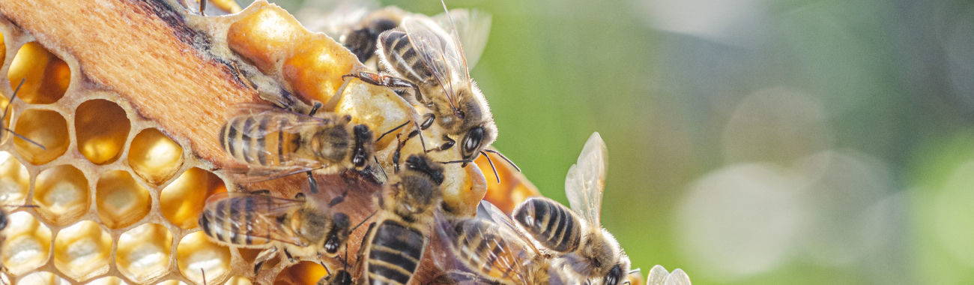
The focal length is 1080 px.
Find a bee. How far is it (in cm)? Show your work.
Location: (275, 226)
Edges: (201, 214), (349, 233)
Size in pixels = √((349 − 201)² + (233 − 214)²) = 149 px
True size ≈ 1.3 cm
Depth = focal length × true size / size in pixels = 1080 × 1.3 / 149 = 9.4 cm
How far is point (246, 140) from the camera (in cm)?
9.3
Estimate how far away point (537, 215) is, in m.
0.103
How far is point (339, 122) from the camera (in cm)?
9.8
